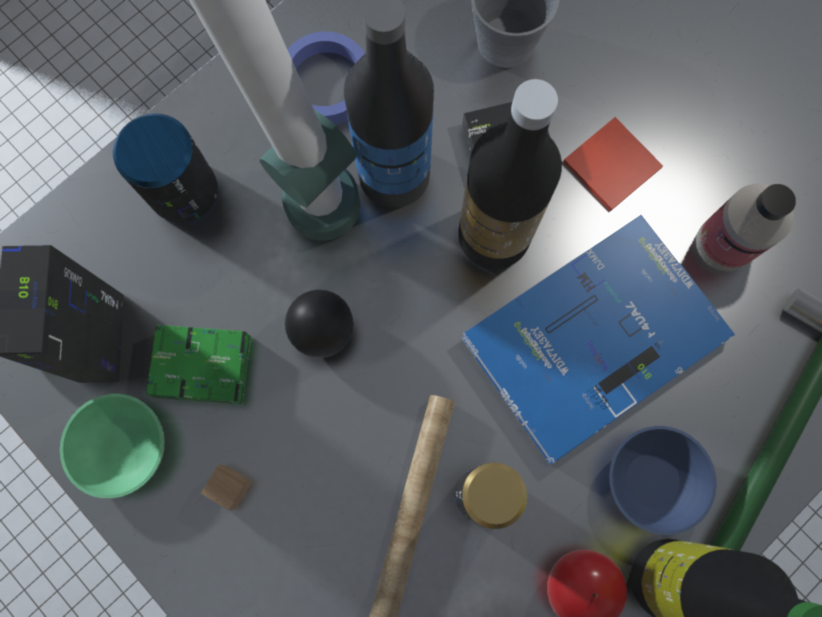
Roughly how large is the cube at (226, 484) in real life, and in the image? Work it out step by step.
Real span ~ 3.4 cm
Opposite edges: (216, 503), (235, 471)
Span in the image = sqrt((235 - 216)**2 + (503 - 471)**2) = 37 px
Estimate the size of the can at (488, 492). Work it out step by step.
Real span ~ 5.6 cm
Opposite edges: (461, 478), (523, 510)
Span in the image = sqrt((523 - 461)**2 + (510 - 478)**2) = 70 px
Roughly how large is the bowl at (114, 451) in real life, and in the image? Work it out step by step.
Real span ~ 9.7 cm
Opposite edges: (89, 400), (134, 490)
Span in the image = sqrt((134 - 89)**2 + (490 - 400)**2) = 101 px
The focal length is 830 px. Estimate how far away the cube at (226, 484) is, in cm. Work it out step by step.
Depth = focal length * real span / span in the image = 830 * 3.4 / 37 = 76.3 cm
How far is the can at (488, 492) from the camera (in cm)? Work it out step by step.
Depth = focal length * real span / span in the image = 830 * 5.6 / 70 = 66.4 cm
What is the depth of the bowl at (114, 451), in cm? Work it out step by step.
Depth = focal length * real span / span in the image = 830 * 9.7 / 101 = 79.7 cm
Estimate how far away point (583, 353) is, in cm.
80.6
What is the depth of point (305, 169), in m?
0.715
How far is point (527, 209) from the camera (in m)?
0.676
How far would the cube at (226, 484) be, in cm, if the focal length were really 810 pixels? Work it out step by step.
Depth = focal length * real span / span in the image = 810 * 3.4 / 37 = 74.4 cm
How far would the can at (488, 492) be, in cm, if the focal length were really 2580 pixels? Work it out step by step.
Depth = focal length * real span / span in the image = 2580 * 5.6 / 70 = 206.4 cm
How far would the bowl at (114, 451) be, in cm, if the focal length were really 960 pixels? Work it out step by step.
Depth = focal length * real span / span in the image = 960 * 9.7 / 101 = 92.2 cm
